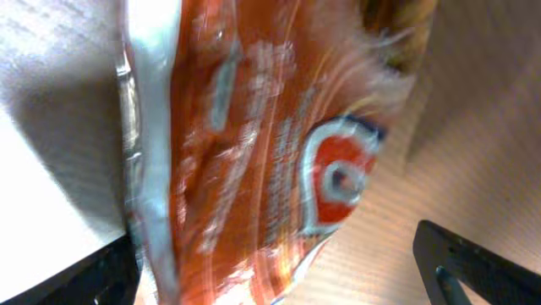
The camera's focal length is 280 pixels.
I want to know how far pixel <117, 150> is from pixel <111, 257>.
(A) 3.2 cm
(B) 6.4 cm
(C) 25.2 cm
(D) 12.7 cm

A

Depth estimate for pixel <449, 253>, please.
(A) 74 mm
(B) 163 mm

A

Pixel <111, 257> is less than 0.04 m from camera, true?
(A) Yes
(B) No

B

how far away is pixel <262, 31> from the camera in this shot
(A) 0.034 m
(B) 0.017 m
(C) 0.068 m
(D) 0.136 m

C

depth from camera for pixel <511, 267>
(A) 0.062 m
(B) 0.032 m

A

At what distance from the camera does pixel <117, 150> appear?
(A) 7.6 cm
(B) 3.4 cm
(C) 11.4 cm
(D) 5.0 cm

A

